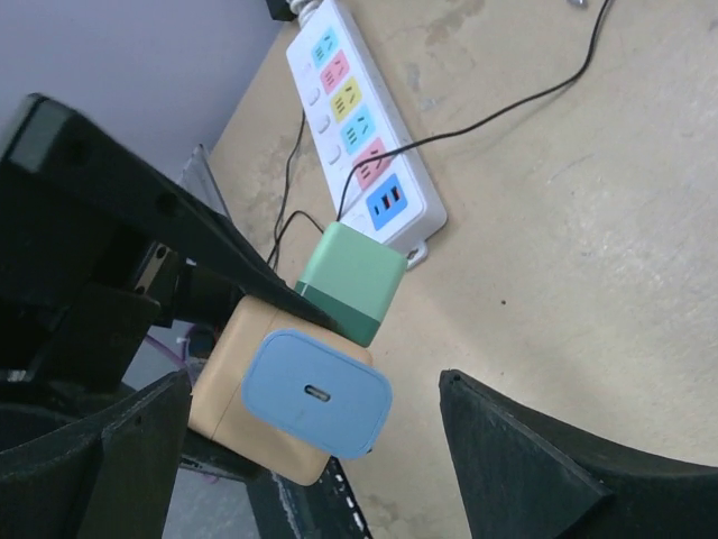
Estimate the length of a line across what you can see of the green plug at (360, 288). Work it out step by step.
Actual span ≈ 4.0 cm
Edges: (308, 260), (389, 304)
Span in the image = sqrt((389 - 308)^2 + (304 - 260)^2) = 92 px
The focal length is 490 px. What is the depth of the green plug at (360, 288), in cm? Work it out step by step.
Distance from the camera = focal length * actual span / span in the image = 490 * 4.0 / 92 = 21.3 cm
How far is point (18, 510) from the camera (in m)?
0.062
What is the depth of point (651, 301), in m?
0.250
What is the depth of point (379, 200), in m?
0.376
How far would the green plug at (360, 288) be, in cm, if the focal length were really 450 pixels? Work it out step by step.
Distance from the camera = focal length * actual span / span in the image = 450 * 4.0 / 92 = 19.6 cm
